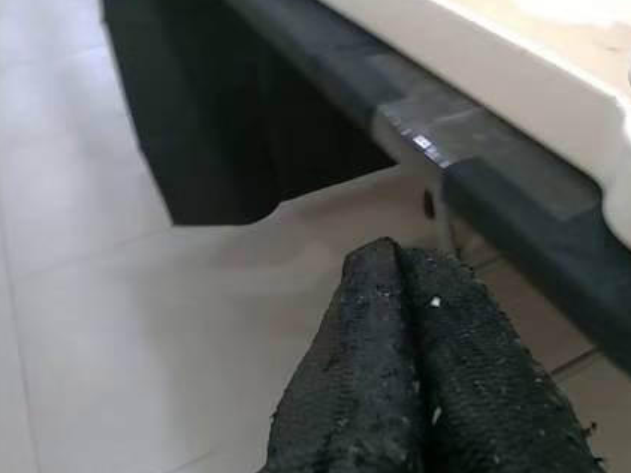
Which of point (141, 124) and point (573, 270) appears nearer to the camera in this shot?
point (573, 270)

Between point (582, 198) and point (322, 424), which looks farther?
point (582, 198)

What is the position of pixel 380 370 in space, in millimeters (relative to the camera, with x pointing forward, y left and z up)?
(65, -7, -14)

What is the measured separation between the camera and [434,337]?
0.232 feet

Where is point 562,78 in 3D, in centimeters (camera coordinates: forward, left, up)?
(23.6, -9.9, 6.3)

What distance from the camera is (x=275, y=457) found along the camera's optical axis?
0.062 metres

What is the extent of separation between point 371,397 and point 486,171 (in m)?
0.214

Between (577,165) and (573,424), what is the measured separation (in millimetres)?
212

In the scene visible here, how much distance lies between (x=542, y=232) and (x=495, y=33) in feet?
0.309

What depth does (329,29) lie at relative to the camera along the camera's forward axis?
0.383 metres

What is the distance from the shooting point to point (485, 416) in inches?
2.37

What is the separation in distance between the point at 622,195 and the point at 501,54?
0.305ft

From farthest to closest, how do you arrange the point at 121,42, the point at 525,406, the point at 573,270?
1. the point at 121,42
2. the point at 573,270
3. the point at 525,406

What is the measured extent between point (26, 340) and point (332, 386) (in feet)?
3.985

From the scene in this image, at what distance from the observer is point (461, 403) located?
62mm

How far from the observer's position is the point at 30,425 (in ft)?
3.372

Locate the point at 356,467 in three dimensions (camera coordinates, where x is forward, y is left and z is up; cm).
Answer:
(5.6, -0.4, -2.1)

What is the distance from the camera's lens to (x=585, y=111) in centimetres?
23.2

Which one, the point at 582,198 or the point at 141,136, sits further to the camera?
the point at 141,136

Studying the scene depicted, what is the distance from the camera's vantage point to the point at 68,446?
3.281 feet

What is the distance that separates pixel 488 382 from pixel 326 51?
1.059 feet

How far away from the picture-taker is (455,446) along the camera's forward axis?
0.199ft

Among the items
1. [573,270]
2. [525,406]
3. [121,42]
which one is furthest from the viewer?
[121,42]
